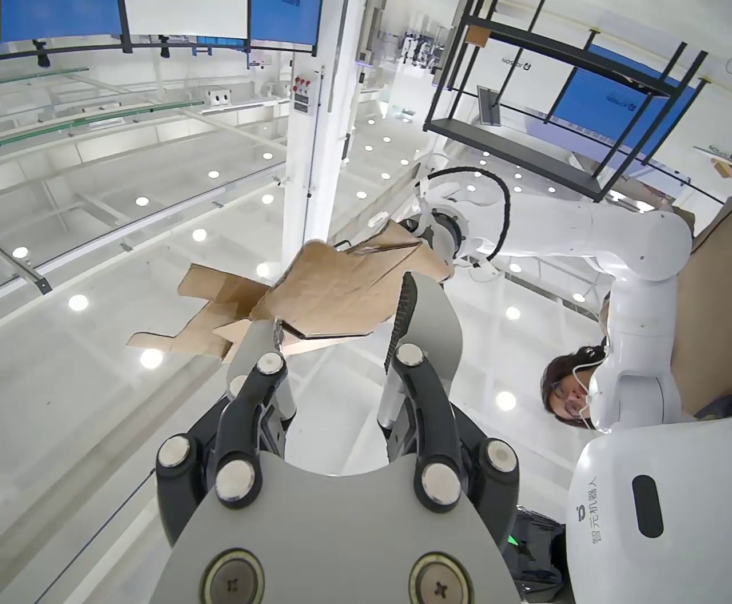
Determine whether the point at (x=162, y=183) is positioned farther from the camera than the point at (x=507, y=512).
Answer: Yes.
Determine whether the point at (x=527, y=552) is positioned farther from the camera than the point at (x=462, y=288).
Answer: No.
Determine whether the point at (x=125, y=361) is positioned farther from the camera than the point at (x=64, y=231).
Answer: No.
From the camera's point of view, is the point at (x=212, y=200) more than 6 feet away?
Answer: Yes.
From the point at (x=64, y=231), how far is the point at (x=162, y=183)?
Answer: 5.0 feet.
